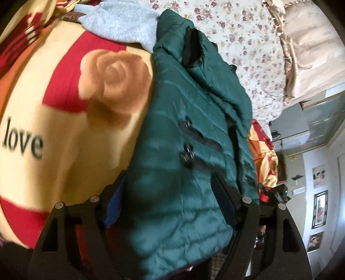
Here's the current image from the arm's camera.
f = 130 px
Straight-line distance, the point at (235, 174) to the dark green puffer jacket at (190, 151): 5.2in.
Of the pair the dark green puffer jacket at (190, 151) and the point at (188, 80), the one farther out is the point at (188, 80).
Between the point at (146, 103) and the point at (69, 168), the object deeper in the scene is the point at (146, 103).
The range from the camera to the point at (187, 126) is 6.3in.
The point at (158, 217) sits 3.7in from the camera.
